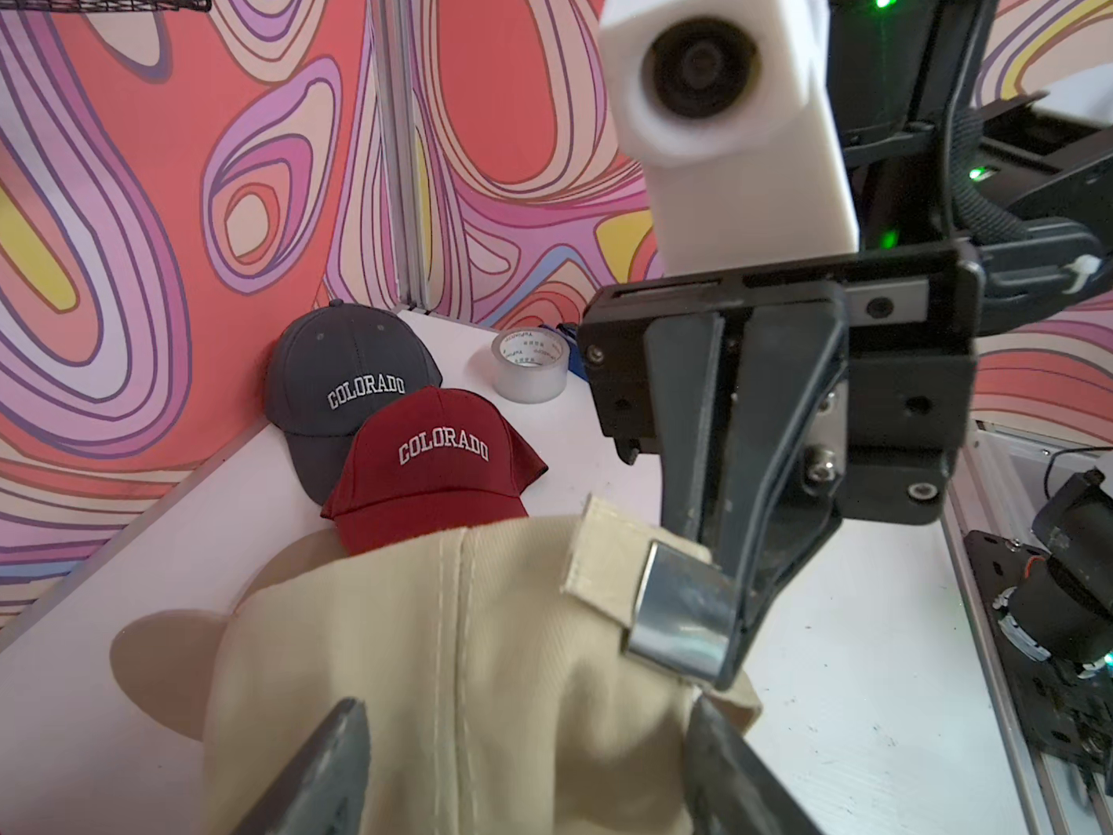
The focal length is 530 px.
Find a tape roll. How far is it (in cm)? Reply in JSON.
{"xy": [529, 351], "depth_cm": 67.5}
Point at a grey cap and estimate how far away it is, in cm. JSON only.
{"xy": [352, 358], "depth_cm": 53.9}
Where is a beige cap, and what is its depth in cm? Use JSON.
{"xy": [525, 796], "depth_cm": 9.5}
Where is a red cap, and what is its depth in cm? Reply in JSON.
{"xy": [441, 466], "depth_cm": 43.9}
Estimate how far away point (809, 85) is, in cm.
10.3
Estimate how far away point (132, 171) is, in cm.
44.8
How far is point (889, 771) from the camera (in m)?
0.358
